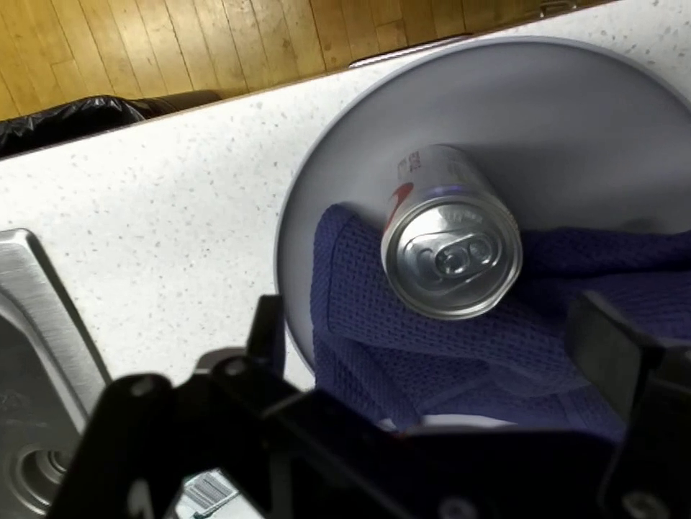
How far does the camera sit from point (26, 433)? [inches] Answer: 22.8 inches
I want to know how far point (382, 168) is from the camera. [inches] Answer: 11.9 inches
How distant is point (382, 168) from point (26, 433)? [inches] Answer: 20.8 inches
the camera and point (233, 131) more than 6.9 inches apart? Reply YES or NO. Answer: YES
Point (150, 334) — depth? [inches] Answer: 14.2 inches
